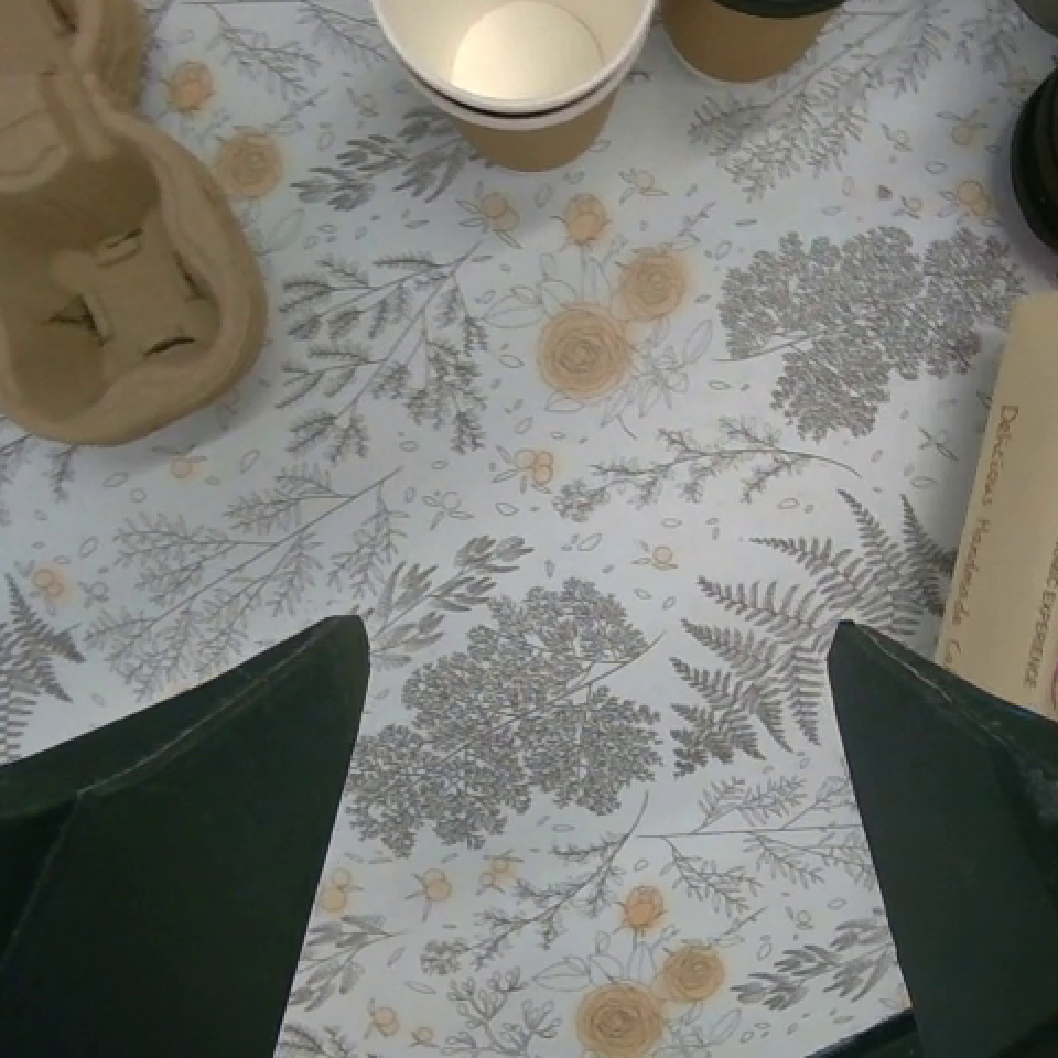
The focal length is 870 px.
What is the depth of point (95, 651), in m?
0.376
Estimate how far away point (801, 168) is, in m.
0.365
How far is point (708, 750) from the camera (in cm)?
38.5
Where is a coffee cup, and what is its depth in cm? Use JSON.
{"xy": [724, 38], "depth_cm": 30.7}
